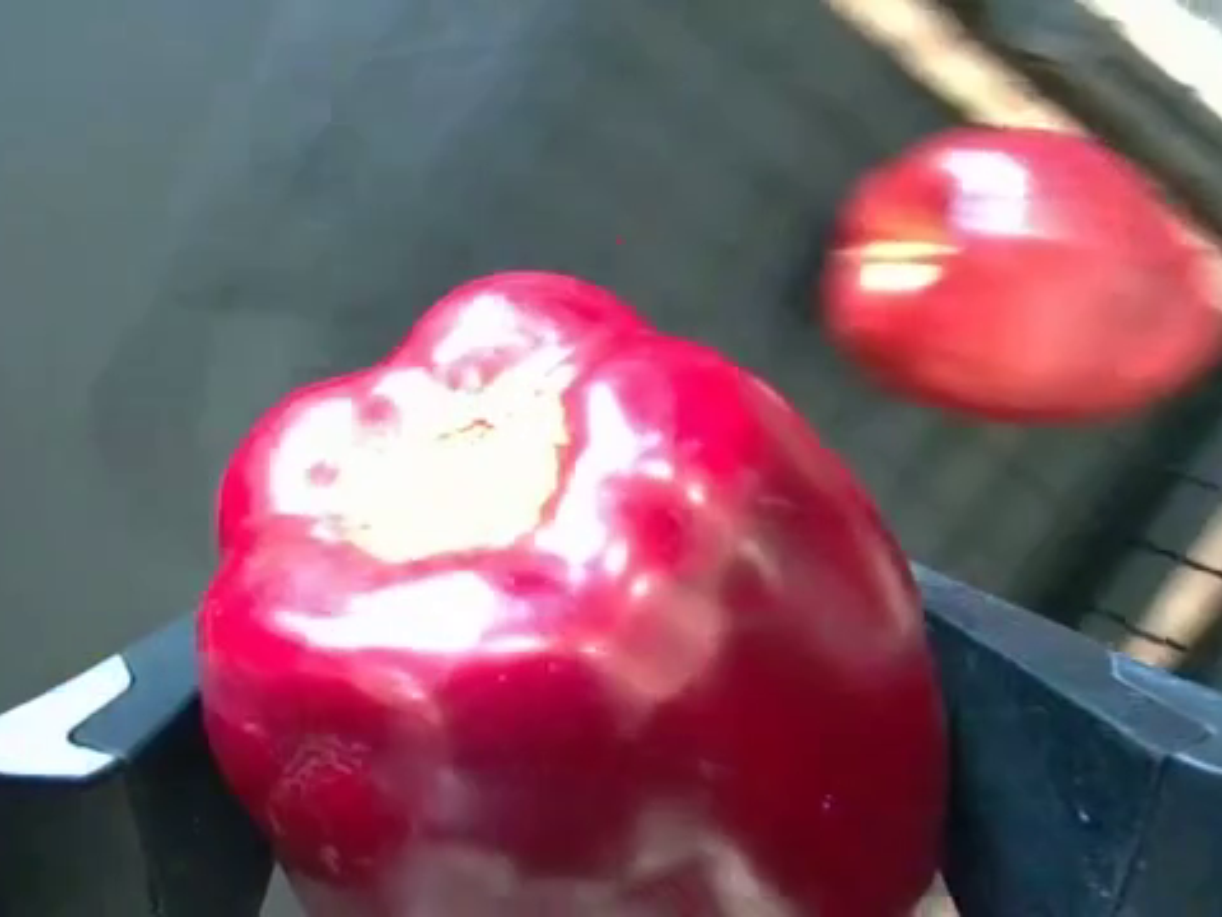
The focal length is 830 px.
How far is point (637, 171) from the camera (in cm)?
24.0
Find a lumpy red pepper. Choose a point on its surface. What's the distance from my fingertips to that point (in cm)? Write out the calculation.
Where the fingertips would meet: pixel (615, 600), depth ~ 10.9 cm
Lumpy red pepper: pixel (576, 612), depth ~ 5.8 cm
Ahead = object depth - fingertip depth = 5.8 - 10.9 = -5.1 cm
Right of the fingertips ~ -0.8 cm
Down from the fingertips ~ -0.8 cm
Total distance = sqrt(ahead**2 + right**2 + down**2) = sqrt((-5.1)**2 + (-0.8)**2 + (-0.8)**2) = 5.2 cm
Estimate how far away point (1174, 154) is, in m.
0.240
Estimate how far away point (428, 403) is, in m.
0.074
